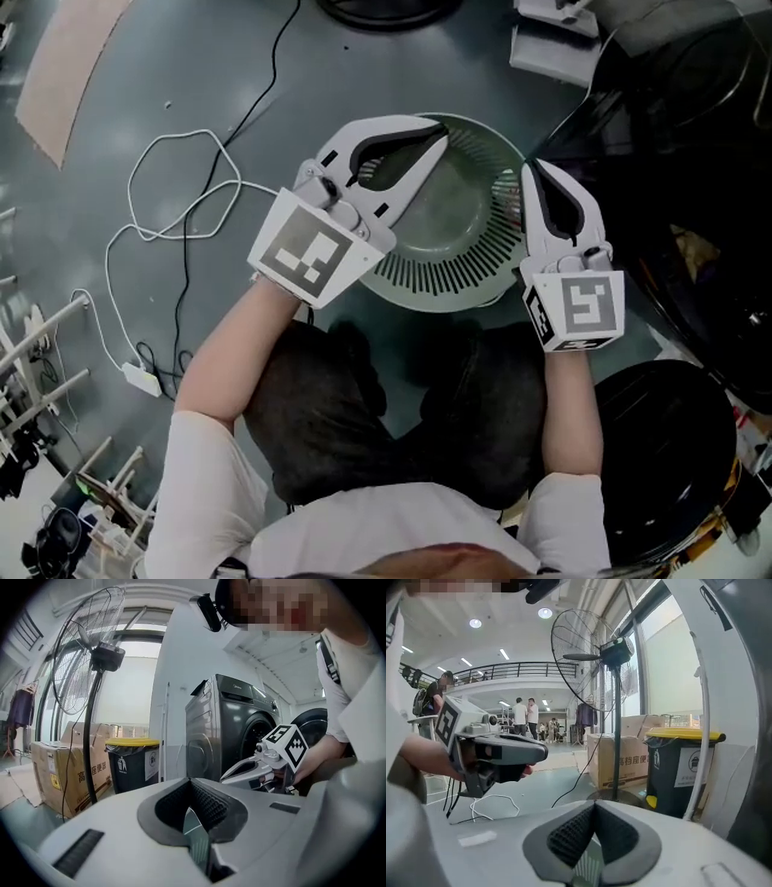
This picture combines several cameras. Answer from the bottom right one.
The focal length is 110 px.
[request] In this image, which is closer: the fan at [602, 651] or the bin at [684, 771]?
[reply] bin
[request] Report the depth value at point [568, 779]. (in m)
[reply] 1.150
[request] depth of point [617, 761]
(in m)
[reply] 0.648
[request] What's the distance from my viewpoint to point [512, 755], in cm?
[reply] 14.5
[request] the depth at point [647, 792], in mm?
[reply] 677
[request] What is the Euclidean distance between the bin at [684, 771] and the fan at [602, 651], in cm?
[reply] 82.3
